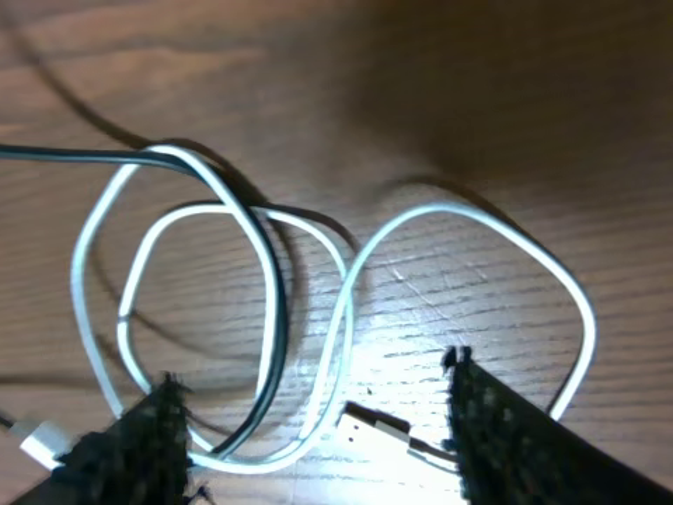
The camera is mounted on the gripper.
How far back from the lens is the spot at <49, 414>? 20.0 centimeters
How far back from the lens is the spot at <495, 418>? 7.7 centimeters
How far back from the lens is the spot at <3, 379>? 20.1 centimeters
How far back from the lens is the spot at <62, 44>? 15.7 centimeters
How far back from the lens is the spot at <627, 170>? 13.7 centimeters
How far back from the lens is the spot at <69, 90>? 16.1 centimeters
